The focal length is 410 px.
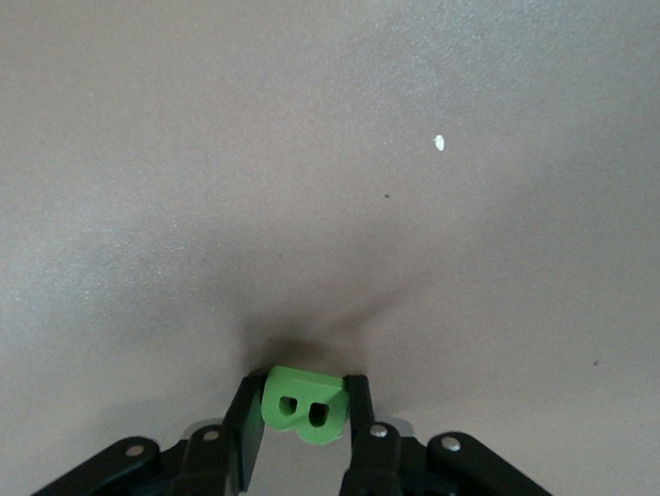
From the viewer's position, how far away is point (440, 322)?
0.15 metres

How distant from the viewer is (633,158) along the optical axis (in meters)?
0.14

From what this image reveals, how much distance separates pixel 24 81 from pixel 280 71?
0.09 metres

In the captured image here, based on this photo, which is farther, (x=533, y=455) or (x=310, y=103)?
(x=533, y=455)

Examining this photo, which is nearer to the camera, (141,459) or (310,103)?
(141,459)

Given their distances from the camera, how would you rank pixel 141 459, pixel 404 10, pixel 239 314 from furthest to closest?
pixel 239 314
pixel 404 10
pixel 141 459

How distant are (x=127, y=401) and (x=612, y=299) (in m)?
0.19

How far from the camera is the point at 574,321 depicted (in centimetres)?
14.9

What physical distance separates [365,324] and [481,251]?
49mm

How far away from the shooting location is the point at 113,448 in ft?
0.35

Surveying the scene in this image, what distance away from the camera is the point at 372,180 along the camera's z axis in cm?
14.1

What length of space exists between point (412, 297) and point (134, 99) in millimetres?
118

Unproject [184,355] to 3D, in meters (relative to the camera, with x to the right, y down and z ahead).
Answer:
(-0.055, 0.041, 0.156)

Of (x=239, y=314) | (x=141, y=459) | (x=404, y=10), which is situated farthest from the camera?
(x=239, y=314)

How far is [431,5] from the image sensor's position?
0.429 ft

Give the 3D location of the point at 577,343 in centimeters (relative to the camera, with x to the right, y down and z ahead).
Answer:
(9.1, 3.5, 15.1)

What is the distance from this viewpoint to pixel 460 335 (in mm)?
151

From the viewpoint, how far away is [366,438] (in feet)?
0.37

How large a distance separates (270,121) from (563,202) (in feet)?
0.34

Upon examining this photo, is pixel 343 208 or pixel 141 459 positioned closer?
pixel 141 459

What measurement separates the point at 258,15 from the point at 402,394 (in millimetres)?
142

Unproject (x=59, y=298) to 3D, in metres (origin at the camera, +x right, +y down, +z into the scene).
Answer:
(-0.101, 0.019, 0.153)

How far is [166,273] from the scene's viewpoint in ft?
0.49
